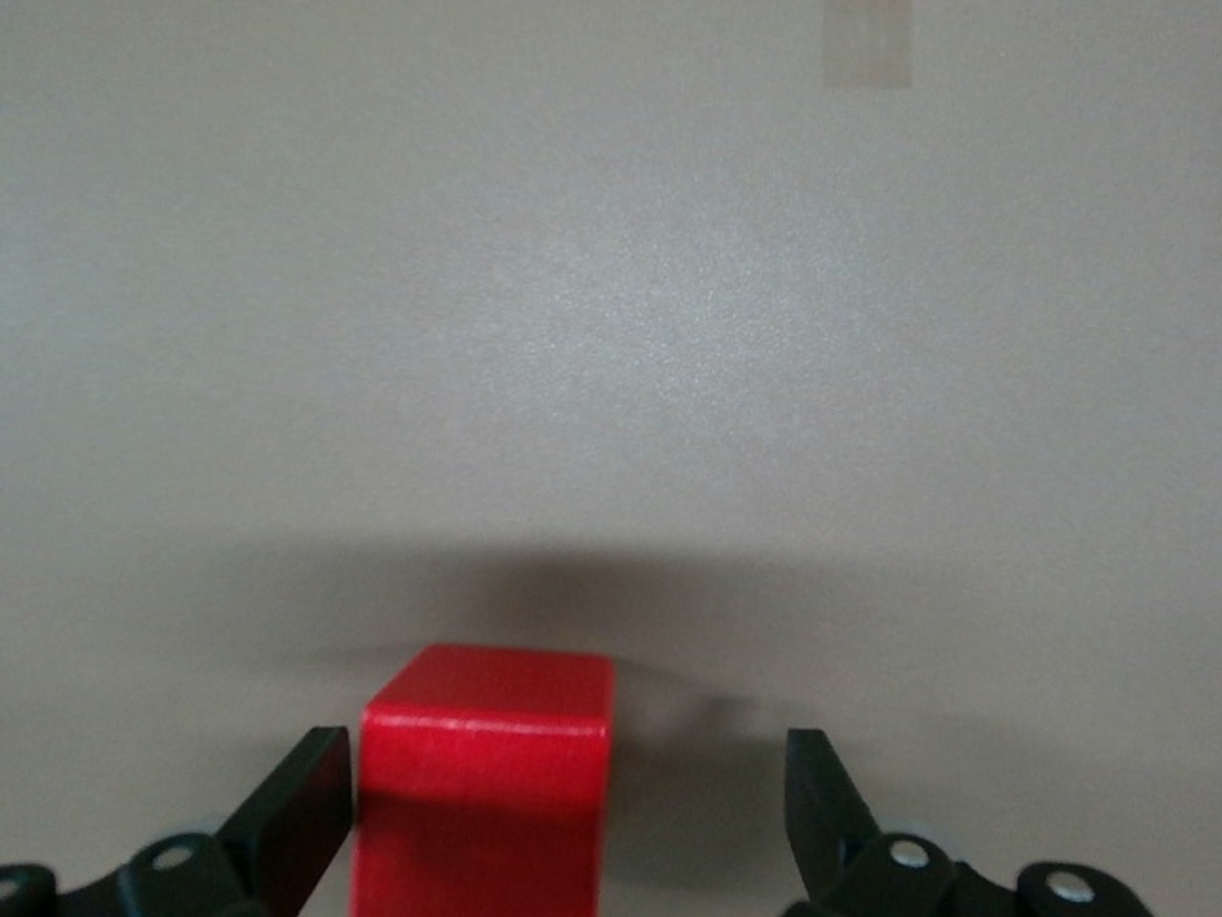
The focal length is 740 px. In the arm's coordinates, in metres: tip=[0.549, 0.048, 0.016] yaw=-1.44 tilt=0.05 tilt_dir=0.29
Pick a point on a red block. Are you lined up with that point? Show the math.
Red block: at (485, 744)
Going straight down, the gripper lands at: (570, 746)
Error right in the image ≈ -0.014 m
Error up in the image ≈ 0.010 m
Image right, in the arm's axes = (cos(yaw), sin(yaw)) = (cos(-1.44), sin(-1.44)) = (0.130, -0.991)
Image up, in the arm's axes = (-sin(yaw), cos(yaw)) = (0.991, 0.130)
Move = error right · image right + error up · image up = -0.014 · (0.130, -0.991) + 0.010 · (0.991, 0.130) = (0.008, 0.015) m
Goal = tip + move = (0.549, 0.048) + (0.008, 0.015) = (0.557, 0.063) m
Distance to move = √(0.008² + 0.015²) = 0.017 m
Lined up (within 0.02 m)? 0.017 < 0.02, so yes
